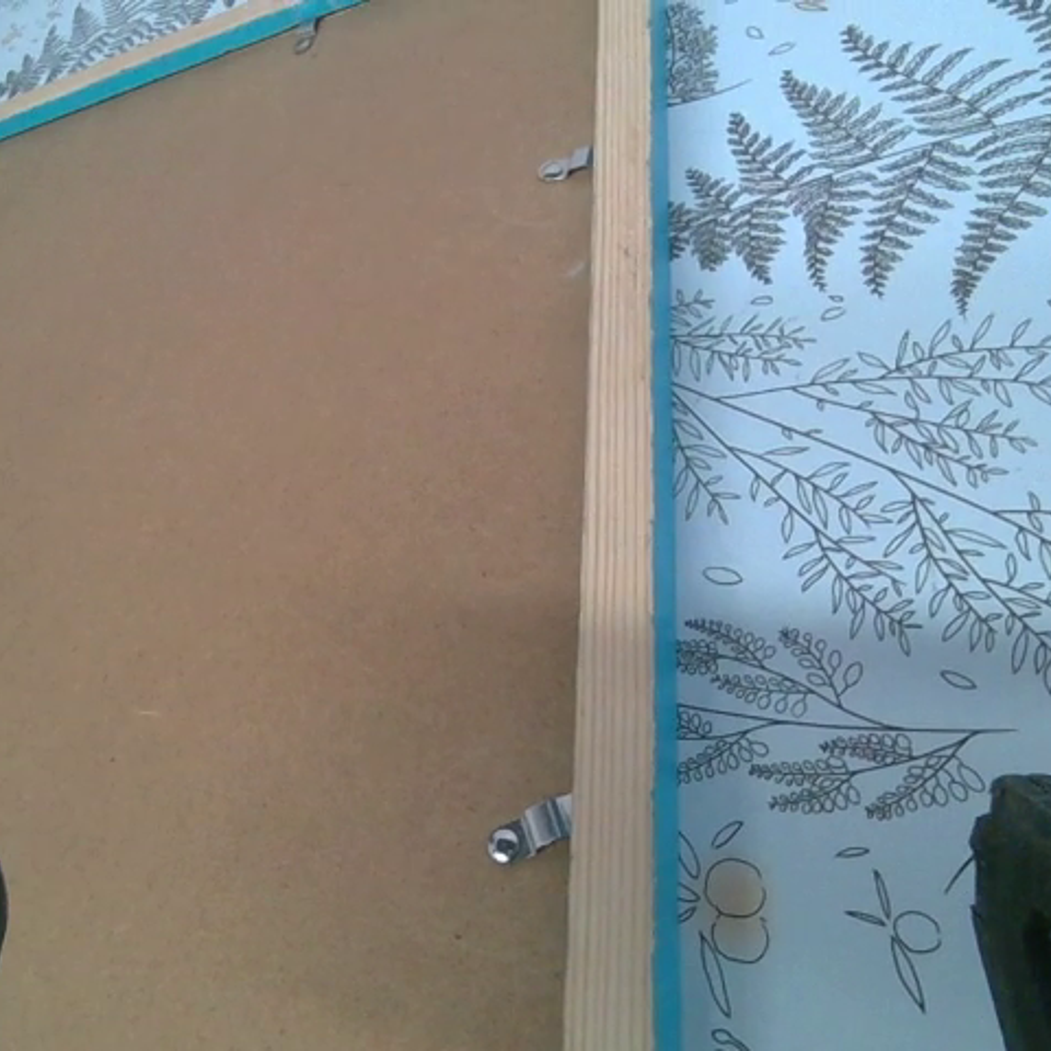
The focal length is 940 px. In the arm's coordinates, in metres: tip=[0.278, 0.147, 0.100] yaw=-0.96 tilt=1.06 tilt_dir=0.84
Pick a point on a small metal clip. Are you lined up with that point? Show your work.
Small metal clip: pixel (522, 837)
Going straight down, the gripper lands at: (620, 967)
Gap right in the image ≈ -0.018 m
Gap up in the image ≈ 0.025 m
Image right, in the arm's axes = (cos(yaw), sin(yaw)) = (cos(-0.96), sin(-0.96)) = (0.574, -0.819)
Image up, in the arm's axes = (-sin(yaw), cos(yaw)) = (0.819, 0.574)
Move = gap right × image right + gap up × image up = -0.018 × (0.574, -0.819) + 0.025 × (0.819, 0.574) = (0.010, 0.029) m
New position = tip + move = (0.278, 0.147) + (0.010, 0.029) = (0.288, 0.176) m
Length of the move = √(0.010² + 0.029²) = 0.031 m
Lined up (within 0.02 m)? 0.031 ≥ 0.02, so no
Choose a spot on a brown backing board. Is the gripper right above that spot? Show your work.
Brown backing board: pixel (160, 614)
Going straight down, the gripper lands at: (620, 967)
Gap right in the image ≈ -0.115 m
Gap up in the image ≈ 0.092 m
Image right, in the arm's axes = (cos(yaw), sin(yaw)) = (cos(-0.96), sin(-0.96)) = (0.574, -0.819)
Image up, in the arm's axes = (-sin(yaw), cos(yaw)) = (0.819, 0.574)
Move = gap right × image right + gap up × image up = -0.115 × (0.574, -0.819) + 0.092 × (0.819, 0.574) = (0.009, 0.147) m
New position = tip + move = (0.278, 0.147) + (0.009, 0.147) = (0.287, 0.294) m
Length of the move = √(0.009² + 0.147²) = 0.147 m
Lined up (within 0.02 m)? 0.147 ≥ 0.02, so no
